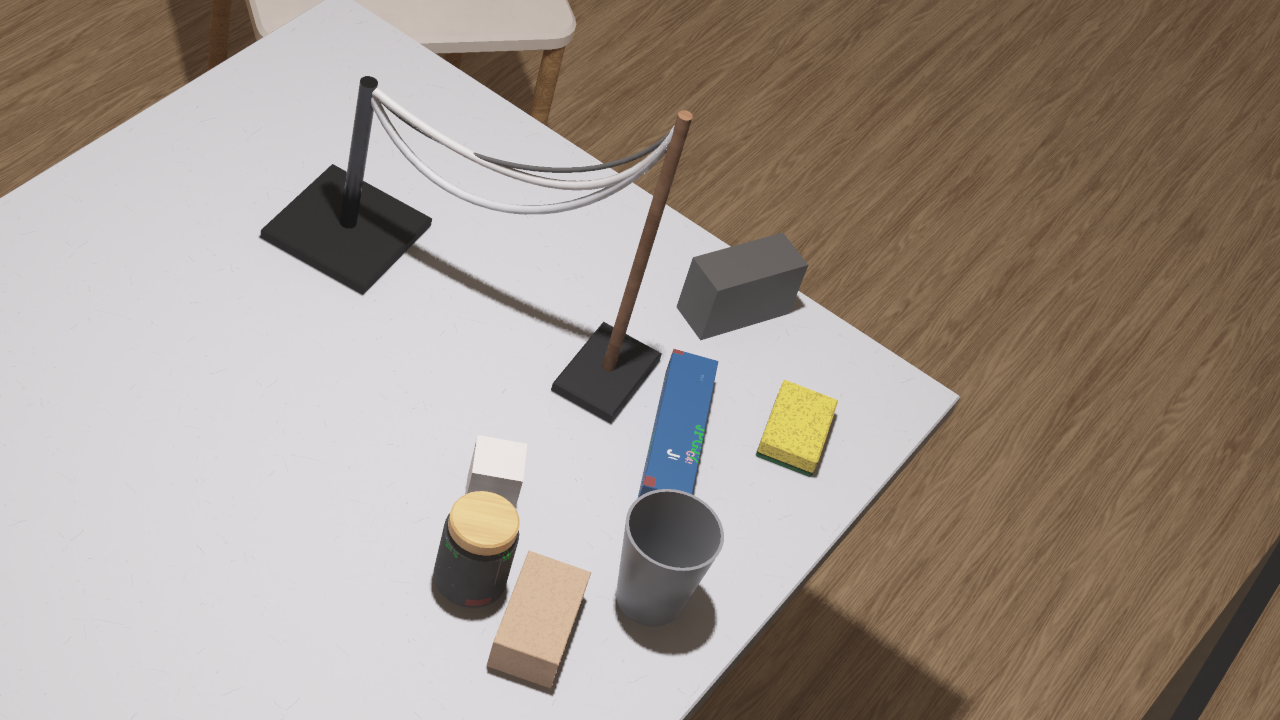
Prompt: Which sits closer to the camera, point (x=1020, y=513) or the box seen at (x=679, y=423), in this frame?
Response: The box seen at (x=679, y=423)

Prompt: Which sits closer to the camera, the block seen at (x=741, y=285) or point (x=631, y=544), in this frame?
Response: Point (x=631, y=544)

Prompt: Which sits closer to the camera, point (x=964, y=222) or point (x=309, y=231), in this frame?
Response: Point (x=309, y=231)

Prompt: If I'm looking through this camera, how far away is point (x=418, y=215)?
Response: 2.07 m

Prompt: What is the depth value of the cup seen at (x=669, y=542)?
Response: 1.81 m

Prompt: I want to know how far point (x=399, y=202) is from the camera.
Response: 2.07 m

